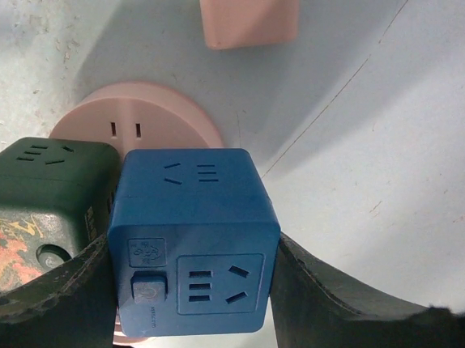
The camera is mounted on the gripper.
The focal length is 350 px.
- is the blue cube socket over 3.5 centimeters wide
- yes
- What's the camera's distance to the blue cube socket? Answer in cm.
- 11.4 centimeters
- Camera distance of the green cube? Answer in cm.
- 13.0 centimeters
